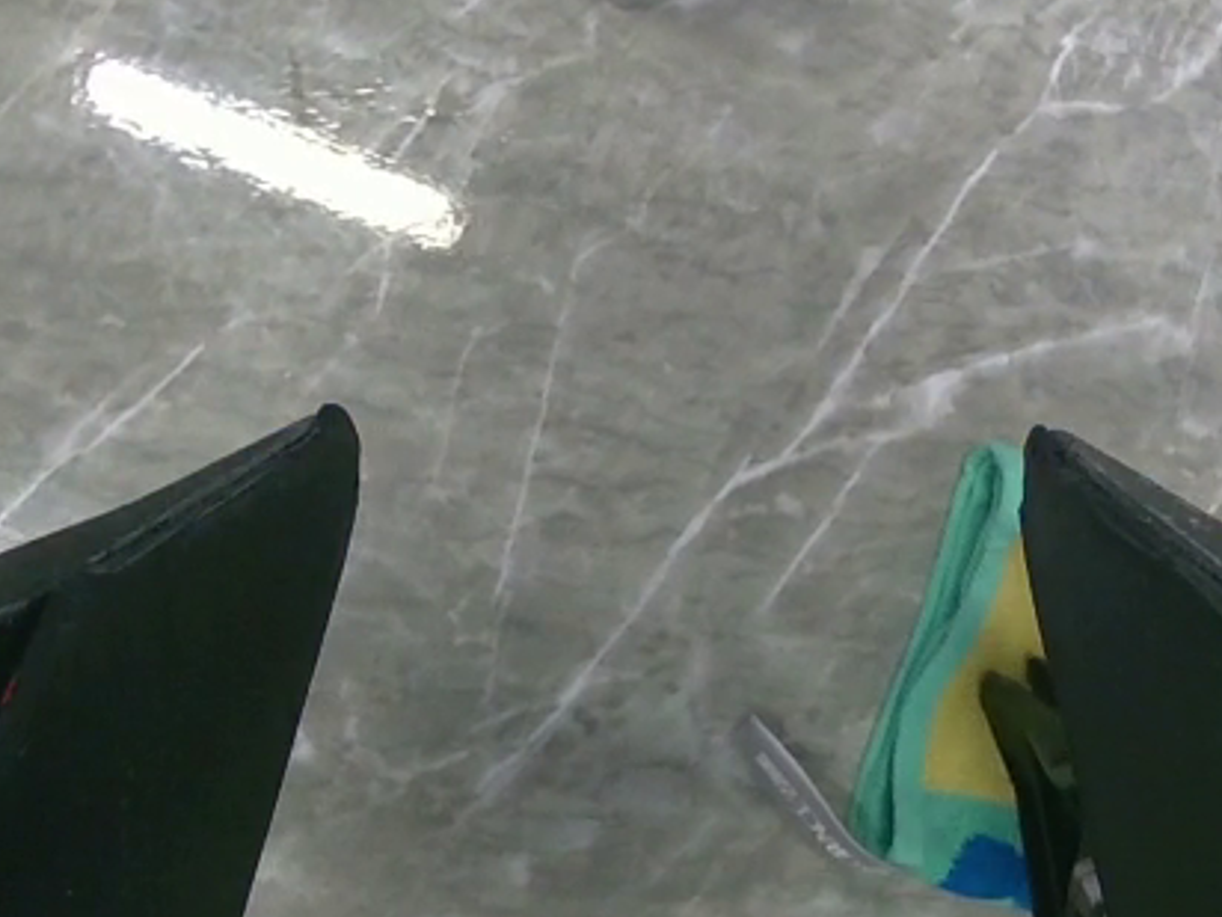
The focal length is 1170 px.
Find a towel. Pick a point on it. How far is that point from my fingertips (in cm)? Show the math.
Where the fingertips would meet: at (685, 448), depth: about 14.9 cm
Towel: at (935, 814), depth: about 32.5 cm
Ahead = object depth - fingertip depth = 32.5 - 14.9 = 17.6 cm
Right of the fingertips: about 6.3 cm
Down from the fingertips: about 12.4 cm
Straight-line distance = sqrt(ahead^2 + right^2 + down^2) = sqrt(17.6^2 + 6.3^2 + 12.4^2) = 22.4 cm
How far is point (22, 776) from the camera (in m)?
0.08
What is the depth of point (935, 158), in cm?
34.3
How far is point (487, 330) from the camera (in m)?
0.30
